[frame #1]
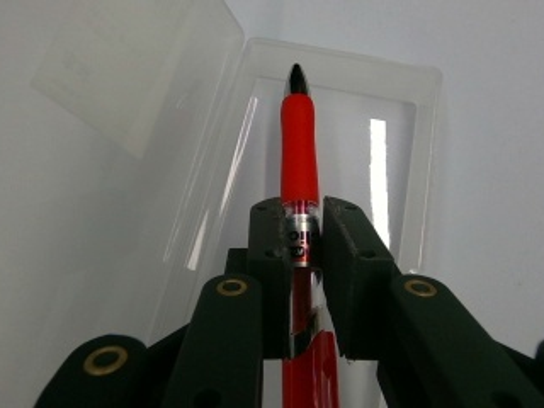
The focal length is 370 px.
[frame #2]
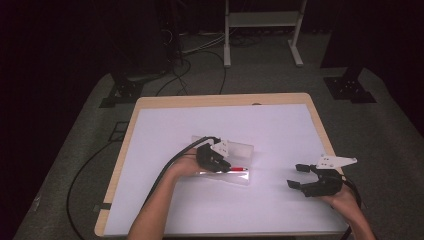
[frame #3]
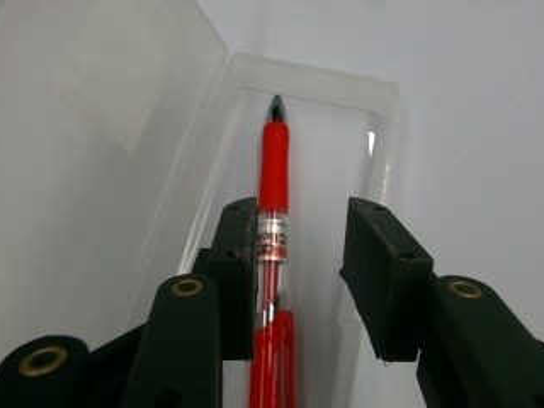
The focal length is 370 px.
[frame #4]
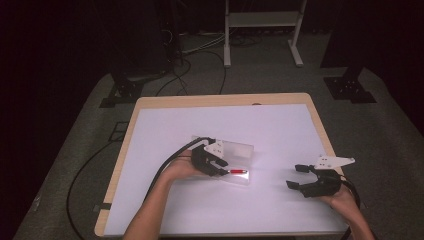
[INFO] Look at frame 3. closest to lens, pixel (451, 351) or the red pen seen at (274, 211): pixel (451, 351)
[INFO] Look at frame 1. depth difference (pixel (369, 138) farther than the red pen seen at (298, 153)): 43 millimeters
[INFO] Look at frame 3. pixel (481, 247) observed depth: 143 millimeters
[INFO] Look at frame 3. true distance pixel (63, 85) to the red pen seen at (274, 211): 78 millimeters
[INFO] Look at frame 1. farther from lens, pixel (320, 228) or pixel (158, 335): pixel (158, 335)
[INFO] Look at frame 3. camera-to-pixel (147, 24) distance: 123 millimeters
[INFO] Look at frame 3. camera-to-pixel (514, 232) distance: 145 millimeters
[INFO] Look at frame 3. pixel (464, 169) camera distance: 156 millimeters
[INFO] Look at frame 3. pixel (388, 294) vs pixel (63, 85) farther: pixel (63, 85)
